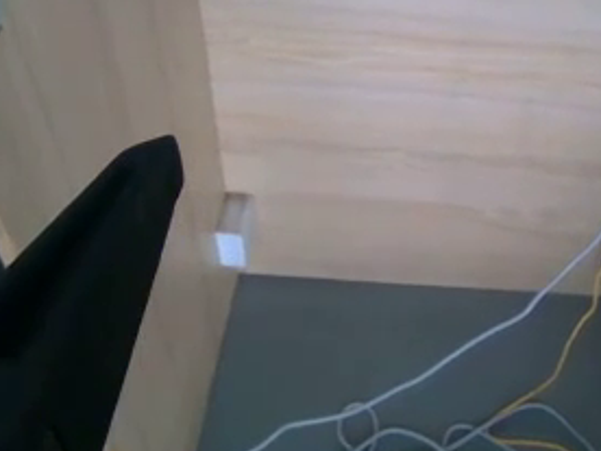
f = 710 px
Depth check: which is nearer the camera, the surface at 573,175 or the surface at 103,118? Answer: The surface at 103,118
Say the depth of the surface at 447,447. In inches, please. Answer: Around 44.9 in
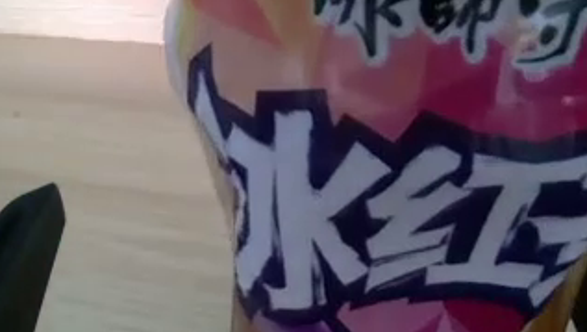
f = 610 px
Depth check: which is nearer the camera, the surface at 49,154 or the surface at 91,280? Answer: The surface at 91,280
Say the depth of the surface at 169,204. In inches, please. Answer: Around 11.9 in
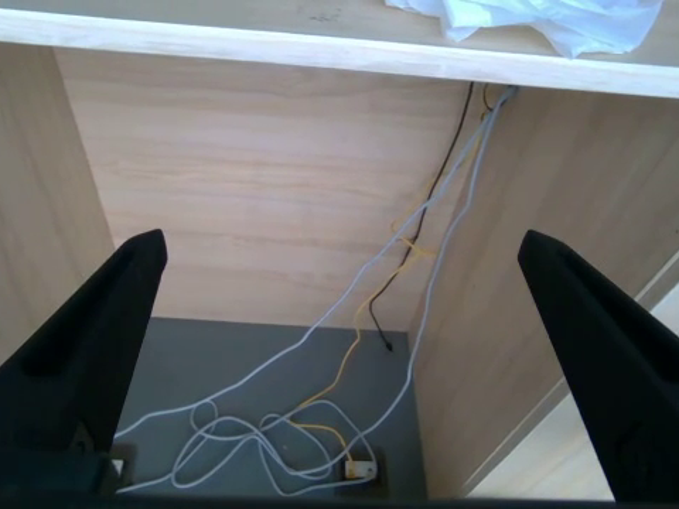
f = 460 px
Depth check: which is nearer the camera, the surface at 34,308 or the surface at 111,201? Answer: The surface at 34,308
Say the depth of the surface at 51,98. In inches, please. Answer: Around 31.1 in
